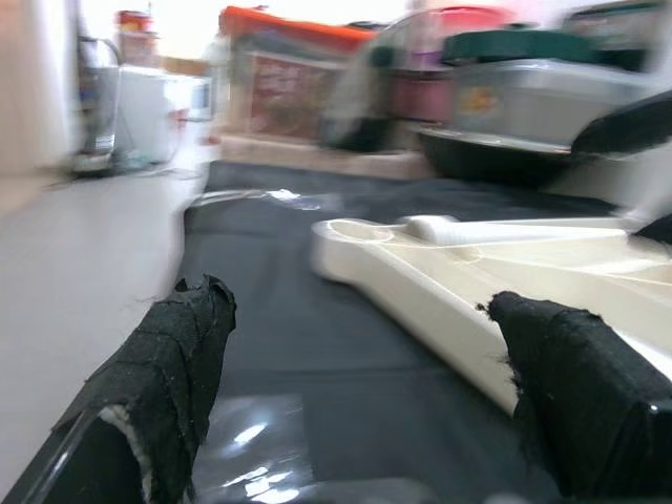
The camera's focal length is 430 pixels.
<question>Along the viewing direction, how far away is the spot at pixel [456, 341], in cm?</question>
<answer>I'd estimate 25.2 centimeters.</answer>
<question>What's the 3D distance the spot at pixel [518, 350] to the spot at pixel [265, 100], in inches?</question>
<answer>38.8 inches or so.</answer>
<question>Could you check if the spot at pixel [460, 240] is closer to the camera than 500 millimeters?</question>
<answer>Yes</answer>
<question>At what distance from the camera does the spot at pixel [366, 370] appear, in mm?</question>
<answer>Around 236 millimeters.</answer>
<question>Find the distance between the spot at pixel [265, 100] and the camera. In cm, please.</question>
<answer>Roughly 98.2 centimeters from the viewpoint.</answer>
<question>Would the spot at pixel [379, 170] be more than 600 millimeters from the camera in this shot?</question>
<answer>Yes</answer>
